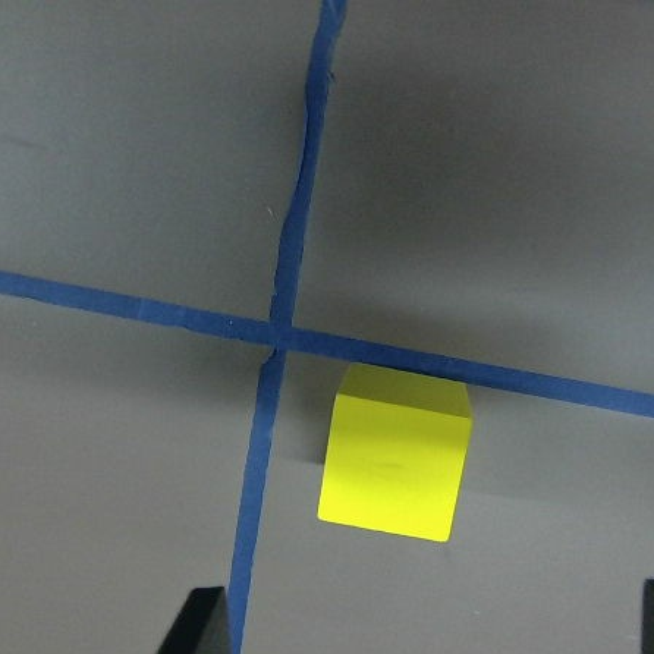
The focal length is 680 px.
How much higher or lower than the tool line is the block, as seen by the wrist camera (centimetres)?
up 1.2 cm
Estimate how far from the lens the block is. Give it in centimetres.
23.8 cm
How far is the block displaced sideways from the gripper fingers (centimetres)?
left 0.6 cm
